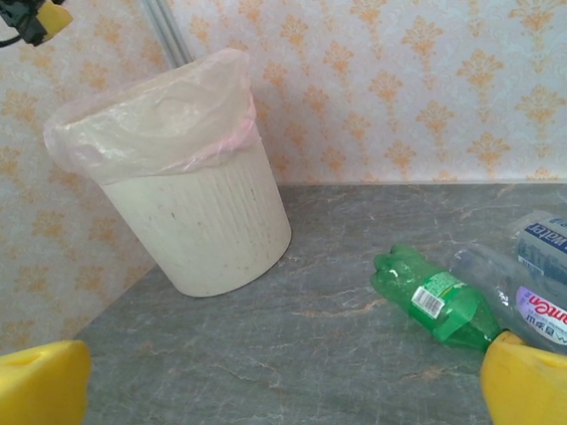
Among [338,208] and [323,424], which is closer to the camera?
[323,424]

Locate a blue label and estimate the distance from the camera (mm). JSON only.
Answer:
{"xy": [561, 242], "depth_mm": 359}

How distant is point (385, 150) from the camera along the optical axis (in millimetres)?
702

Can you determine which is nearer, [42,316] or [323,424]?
[323,424]

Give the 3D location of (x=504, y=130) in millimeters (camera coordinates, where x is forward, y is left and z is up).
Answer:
(569, -326, 121)

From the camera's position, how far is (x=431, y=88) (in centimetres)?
59.5

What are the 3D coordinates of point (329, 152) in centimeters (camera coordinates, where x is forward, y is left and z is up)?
(77.6, -9.1, 11.9)

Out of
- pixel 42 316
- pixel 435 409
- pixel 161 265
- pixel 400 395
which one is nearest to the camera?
pixel 435 409

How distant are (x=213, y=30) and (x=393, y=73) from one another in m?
0.375

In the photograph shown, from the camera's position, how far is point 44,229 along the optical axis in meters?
0.662

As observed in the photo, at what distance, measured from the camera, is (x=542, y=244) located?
0.370 m

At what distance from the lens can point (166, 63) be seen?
834 millimetres

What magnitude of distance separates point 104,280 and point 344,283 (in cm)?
48.4

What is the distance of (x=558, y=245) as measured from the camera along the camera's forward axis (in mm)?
359

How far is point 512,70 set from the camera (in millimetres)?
522

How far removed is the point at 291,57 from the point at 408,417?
0.600 meters

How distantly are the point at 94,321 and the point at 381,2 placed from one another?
678mm

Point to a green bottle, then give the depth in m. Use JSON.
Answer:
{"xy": [436, 298], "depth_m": 0.359}

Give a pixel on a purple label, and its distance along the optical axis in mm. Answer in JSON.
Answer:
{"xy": [551, 322], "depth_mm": 306}

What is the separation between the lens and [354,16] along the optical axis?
1.975ft
